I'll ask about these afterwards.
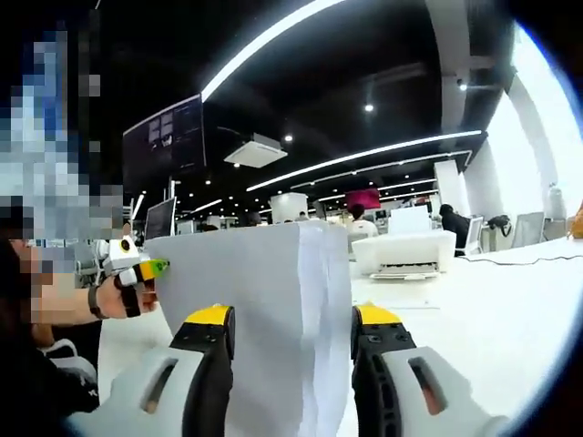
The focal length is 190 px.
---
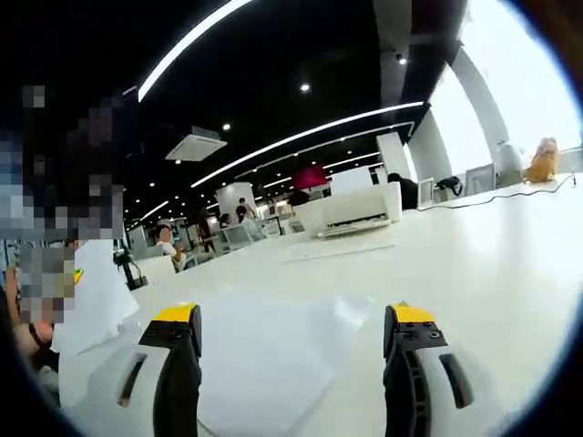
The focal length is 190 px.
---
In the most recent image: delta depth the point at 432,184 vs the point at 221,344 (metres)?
1.92

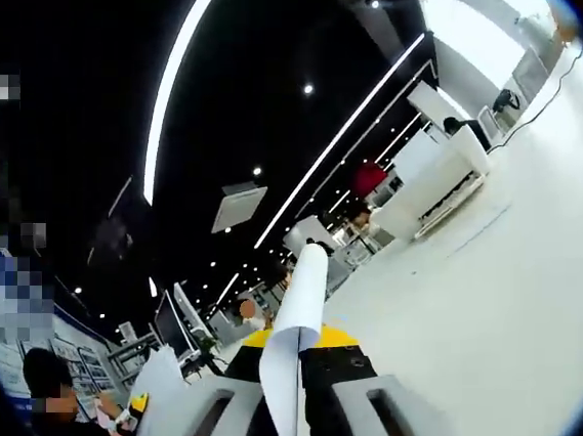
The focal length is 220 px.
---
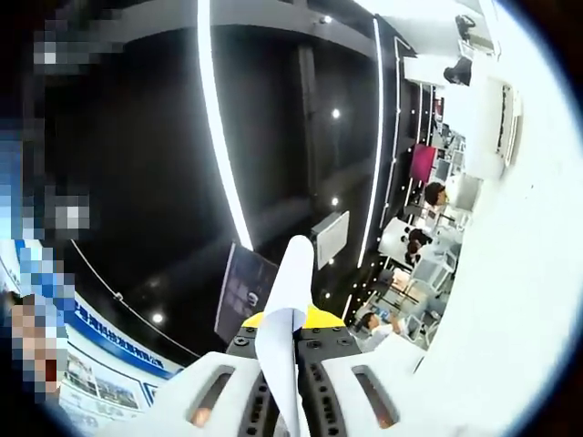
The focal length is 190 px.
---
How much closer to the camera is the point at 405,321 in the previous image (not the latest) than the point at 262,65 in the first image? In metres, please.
1.45

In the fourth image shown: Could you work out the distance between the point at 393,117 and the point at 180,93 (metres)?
4.51

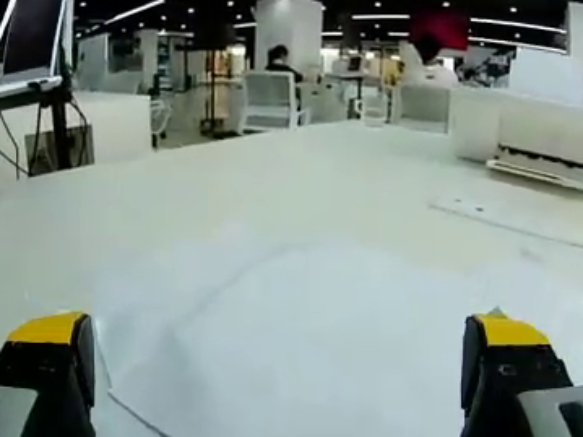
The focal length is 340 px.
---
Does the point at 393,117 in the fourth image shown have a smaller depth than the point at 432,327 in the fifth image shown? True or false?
False.

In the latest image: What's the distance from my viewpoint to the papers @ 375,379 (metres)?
0.16

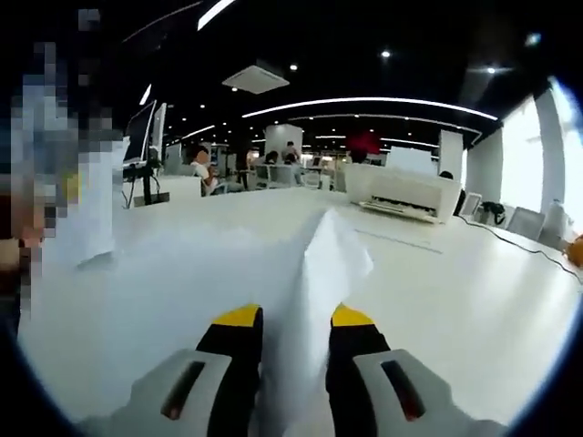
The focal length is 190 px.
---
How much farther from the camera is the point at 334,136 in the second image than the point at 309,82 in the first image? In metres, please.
2.65

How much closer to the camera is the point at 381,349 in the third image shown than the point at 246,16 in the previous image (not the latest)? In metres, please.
4.19

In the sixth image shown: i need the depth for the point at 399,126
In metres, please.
4.45

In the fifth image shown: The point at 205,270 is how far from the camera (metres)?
0.25

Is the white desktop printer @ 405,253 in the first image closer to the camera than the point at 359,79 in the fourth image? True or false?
True.

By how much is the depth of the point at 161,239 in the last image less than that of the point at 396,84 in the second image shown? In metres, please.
2.23

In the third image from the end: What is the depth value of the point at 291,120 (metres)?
2.28

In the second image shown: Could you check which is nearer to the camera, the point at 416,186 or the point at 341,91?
point at 416,186

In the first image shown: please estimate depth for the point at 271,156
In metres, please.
3.51

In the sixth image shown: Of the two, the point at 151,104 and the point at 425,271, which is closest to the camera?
point at 425,271

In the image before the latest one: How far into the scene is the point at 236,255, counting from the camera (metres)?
0.27

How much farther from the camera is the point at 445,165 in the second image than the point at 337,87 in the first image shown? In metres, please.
1.19

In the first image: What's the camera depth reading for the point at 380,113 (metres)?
2.63

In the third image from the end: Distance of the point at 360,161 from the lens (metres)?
3.53

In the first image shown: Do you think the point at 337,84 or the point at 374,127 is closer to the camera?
point at 337,84

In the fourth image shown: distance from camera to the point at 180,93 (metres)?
1.32

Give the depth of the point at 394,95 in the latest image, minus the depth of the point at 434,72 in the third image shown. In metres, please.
-0.97

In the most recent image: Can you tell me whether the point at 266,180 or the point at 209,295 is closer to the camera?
point at 209,295

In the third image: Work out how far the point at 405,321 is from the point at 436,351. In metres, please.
0.10

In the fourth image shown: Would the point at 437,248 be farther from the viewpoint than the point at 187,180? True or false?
True.

